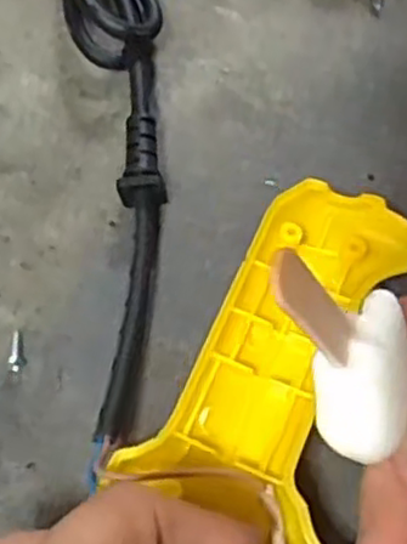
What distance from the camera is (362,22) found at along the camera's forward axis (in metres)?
0.34

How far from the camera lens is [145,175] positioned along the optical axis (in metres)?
0.29

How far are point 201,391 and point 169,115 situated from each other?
125 mm

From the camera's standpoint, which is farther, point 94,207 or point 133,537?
point 94,207

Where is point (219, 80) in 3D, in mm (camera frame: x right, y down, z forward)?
(6, -79, 330)

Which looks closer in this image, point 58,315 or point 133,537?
point 133,537

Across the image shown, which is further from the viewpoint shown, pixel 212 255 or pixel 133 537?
pixel 212 255

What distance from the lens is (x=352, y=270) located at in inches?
10.15

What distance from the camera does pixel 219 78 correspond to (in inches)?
12.99

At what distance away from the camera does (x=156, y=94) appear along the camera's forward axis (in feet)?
1.08

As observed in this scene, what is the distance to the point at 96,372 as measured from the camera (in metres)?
0.28

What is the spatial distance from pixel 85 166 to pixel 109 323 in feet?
0.22

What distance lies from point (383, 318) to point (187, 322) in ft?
0.43

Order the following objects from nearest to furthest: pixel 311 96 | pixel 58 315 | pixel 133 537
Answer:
pixel 133 537 < pixel 58 315 < pixel 311 96

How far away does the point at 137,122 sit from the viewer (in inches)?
11.94

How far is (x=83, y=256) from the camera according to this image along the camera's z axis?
298 millimetres

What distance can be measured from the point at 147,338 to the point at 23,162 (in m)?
0.09

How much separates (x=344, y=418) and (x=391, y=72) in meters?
0.21

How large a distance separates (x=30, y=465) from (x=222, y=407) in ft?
0.22

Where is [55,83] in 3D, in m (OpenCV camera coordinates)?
(-0.062, -0.079, 0.334)

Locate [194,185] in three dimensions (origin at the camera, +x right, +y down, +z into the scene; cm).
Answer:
(-0.3, -3.3, 30.8)

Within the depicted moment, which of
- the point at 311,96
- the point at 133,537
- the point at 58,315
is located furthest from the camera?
the point at 311,96

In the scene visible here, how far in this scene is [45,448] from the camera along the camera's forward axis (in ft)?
0.87
